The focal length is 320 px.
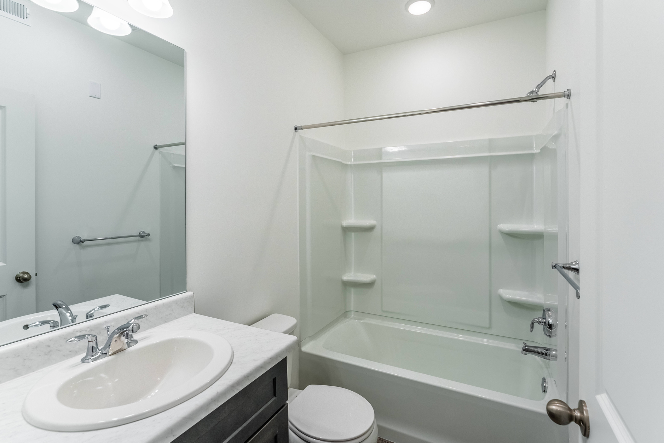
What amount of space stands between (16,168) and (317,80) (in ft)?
6.21

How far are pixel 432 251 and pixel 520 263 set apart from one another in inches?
23.0

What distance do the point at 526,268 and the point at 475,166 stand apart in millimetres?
777

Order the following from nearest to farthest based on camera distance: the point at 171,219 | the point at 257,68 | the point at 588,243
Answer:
1. the point at 588,243
2. the point at 171,219
3. the point at 257,68

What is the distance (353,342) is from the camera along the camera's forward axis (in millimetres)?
2421

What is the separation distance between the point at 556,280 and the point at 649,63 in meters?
1.46

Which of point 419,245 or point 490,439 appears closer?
point 490,439

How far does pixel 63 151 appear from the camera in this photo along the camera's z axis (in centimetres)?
104

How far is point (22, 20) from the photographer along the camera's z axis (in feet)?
3.09

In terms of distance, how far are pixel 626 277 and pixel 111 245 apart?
1.42m

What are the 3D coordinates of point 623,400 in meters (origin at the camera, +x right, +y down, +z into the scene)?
(0.41, 0.25, 0.44)

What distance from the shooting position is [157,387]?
1.04 meters

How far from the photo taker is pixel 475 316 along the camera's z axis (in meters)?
2.26

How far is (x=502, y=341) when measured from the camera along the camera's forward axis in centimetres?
217

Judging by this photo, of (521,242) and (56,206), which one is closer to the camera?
(56,206)

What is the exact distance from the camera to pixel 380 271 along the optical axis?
8.50ft

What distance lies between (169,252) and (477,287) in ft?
6.50

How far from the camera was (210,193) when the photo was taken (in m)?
1.50

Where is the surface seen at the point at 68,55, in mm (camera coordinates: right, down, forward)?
(-856, -539, 1042)

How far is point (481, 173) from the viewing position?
2.21 metres

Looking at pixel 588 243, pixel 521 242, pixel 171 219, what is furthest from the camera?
pixel 521 242

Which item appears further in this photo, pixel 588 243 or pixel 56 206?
pixel 56 206

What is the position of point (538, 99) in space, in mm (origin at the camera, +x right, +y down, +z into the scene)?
(969, -573, 1462)
